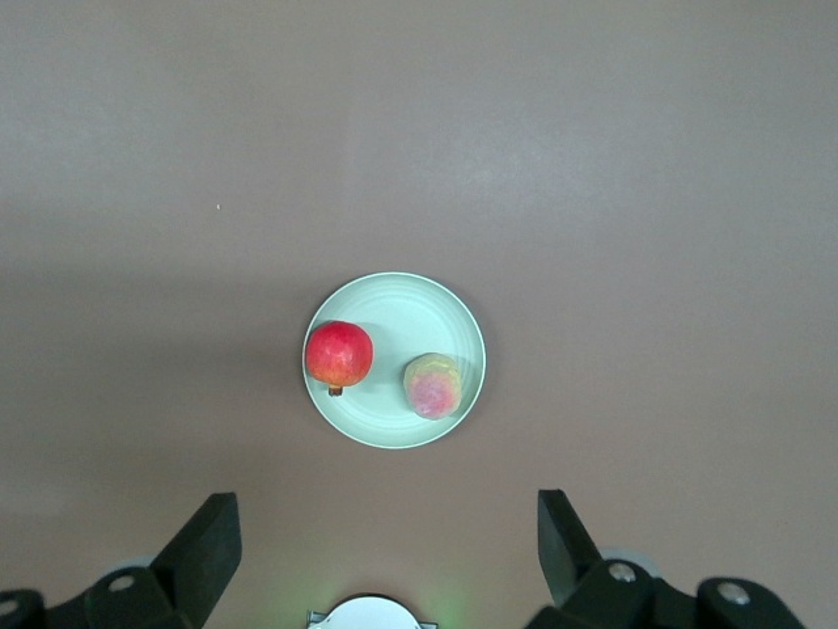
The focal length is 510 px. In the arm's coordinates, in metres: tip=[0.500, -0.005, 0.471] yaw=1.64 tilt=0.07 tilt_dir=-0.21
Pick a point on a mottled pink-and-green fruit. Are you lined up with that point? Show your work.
Mottled pink-and-green fruit: at (432, 376)
Spot straight below the gripper: (416, 297)
Gap right in the image ≈ 0.018 m
Gap up in the image ≈ -0.086 m
Image right, in the arm's axes = (cos(yaw), sin(yaw)) = (cos(1.64), sin(1.64)) = (-0.069, 0.998)
Image up, in the arm's axes = (-sin(yaw), cos(yaw)) = (-0.998, -0.069)
Move = gap right * image right + gap up * image up = 0.018 * (-0.069, 0.998) + (-0.086) * (-0.998, -0.069) = (0.085, 0.024) m
Target = tip + move = (0.500, -0.005) + (0.085, 0.024) = (0.585, 0.019) m
Length of the move = sqrt(0.085^2 + 0.024^2) = 0.088 m
Lined up (within 0.02 m)? 0.088 >= 0.02, so no
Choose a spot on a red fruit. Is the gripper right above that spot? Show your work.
Red fruit: at (338, 347)
Spot straight below the gripper: (416, 297)
Gap right in the image ≈ -0.088 m
Gap up in the image ≈ -0.049 m
Image right, in the arm's axes = (cos(yaw), sin(yaw)) = (cos(1.64), sin(1.64)) = (-0.069, 0.998)
Image up, in the arm's axes = (-sin(yaw), cos(yaw)) = (-0.998, -0.069)
Move = gap right * image right + gap up * image up = -0.088 * (-0.069, 0.998) + (-0.049) * (-0.998, -0.069) = (0.055, -0.084) m
Target = tip + move = (0.500, -0.005) + (0.055, -0.084) = (0.555, -0.089) m
Length of the move = sqrt(0.055^2 + (-0.084)^2) = 0.100 m
Lined up (within 0.02 m)? 0.100 >= 0.02, so no
